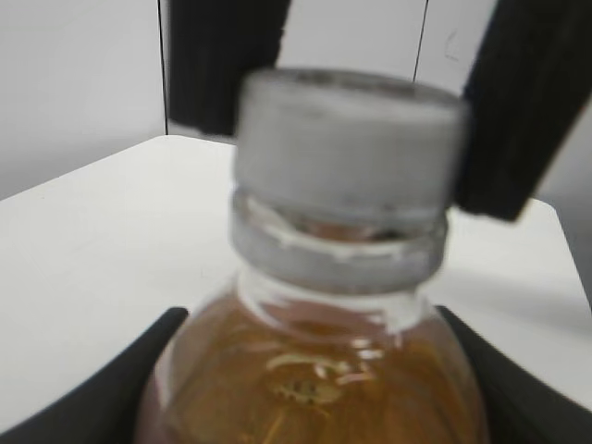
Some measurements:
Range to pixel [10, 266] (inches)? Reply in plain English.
The camera sees pixel [10, 266] at a depth of 13.9 in.
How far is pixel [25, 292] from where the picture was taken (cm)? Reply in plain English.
Pixel [25, 292] sits 32.6 cm from the camera.
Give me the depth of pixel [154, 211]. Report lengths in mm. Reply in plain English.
Relative to the camera, pixel [154, 211] sits at a depth of 456 mm.
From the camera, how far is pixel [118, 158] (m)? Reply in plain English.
The estimated depth of pixel [118, 158] from the camera is 0.584 m.
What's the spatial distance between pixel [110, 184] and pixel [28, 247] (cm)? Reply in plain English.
As the crow flies, pixel [110, 184] to pixel [28, 247] is 14.3 cm.
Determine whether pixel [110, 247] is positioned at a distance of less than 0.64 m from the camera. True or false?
True
